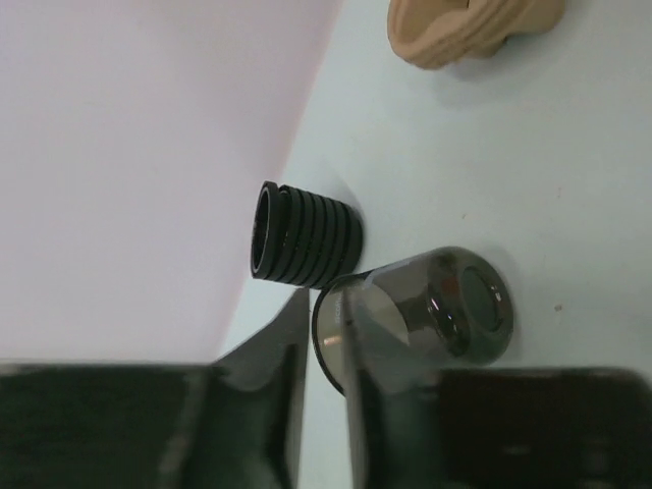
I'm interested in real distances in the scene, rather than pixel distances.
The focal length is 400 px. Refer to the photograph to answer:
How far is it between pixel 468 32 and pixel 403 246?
0.518ft

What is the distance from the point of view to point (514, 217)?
231mm

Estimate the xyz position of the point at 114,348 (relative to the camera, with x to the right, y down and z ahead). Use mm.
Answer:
(-396, 186, 727)

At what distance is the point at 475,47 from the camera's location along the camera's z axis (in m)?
0.215

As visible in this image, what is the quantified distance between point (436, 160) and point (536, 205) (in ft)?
0.312

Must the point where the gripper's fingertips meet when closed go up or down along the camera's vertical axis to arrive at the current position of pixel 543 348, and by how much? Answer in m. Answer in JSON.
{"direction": "down", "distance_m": 0.035}

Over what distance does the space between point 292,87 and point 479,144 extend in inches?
14.80

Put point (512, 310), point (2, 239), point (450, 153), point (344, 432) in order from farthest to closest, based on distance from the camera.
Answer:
point (2, 239)
point (344, 432)
point (450, 153)
point (512, 310)

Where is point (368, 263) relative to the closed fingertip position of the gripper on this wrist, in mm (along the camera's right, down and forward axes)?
(36, -4, 207)

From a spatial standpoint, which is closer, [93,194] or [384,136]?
[384,136]

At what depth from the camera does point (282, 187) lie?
1.172 feet

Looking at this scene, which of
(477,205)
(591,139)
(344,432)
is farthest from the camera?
(344,432)

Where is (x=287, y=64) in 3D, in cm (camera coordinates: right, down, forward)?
(-5.8, -25.3, 54.8)

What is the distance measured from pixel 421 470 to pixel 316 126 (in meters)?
0.496

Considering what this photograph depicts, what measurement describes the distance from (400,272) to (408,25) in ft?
0.541

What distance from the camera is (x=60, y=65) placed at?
0.471 metres

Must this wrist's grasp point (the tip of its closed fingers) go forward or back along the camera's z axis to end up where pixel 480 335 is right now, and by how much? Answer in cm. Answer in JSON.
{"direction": "forward", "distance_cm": 5.2}

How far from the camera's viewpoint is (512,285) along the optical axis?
22.4cm

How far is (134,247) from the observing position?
2.061 feet

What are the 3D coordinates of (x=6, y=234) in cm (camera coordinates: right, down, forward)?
(-45.7, -1.8, 55.8)

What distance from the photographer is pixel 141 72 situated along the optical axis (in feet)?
1.639

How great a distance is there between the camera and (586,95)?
20.4 cm

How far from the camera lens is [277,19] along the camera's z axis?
20.22 inches

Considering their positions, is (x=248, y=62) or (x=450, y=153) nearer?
(x=450, y=153)

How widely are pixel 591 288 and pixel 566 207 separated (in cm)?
4.4

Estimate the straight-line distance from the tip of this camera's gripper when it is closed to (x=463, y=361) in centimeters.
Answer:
9.4

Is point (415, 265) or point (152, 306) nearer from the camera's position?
point (415, 265)
